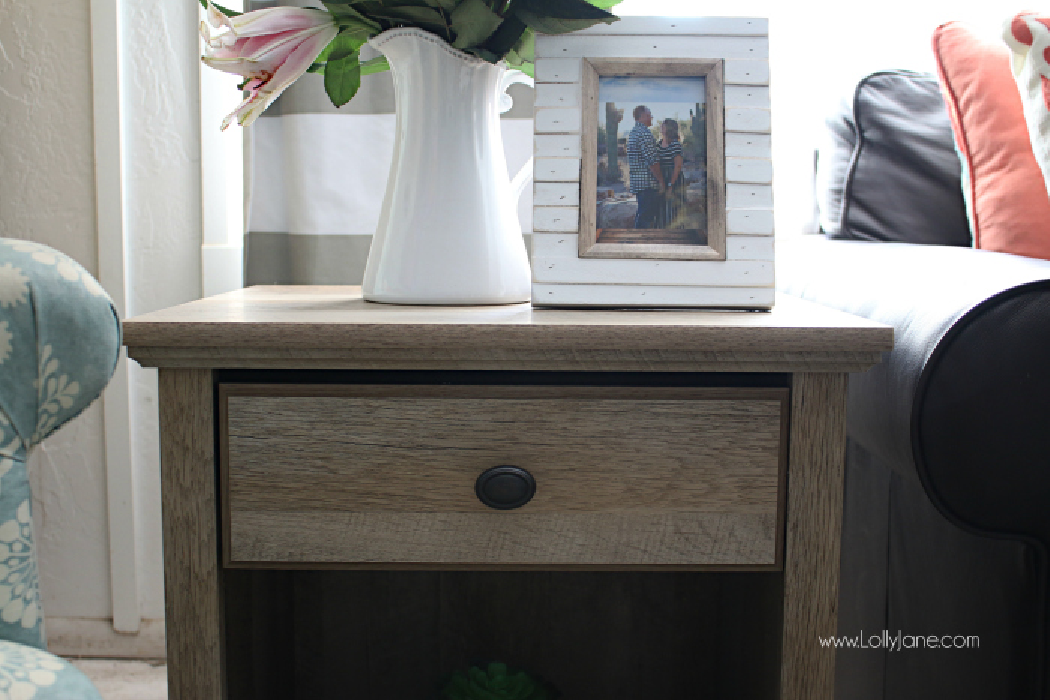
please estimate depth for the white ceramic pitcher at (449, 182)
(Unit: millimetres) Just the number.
881

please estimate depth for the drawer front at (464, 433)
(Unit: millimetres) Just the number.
761

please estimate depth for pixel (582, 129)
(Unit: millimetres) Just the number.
847

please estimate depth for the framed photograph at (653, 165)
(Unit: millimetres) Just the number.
847

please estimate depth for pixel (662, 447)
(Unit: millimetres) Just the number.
760

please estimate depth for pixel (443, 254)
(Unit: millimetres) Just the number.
881

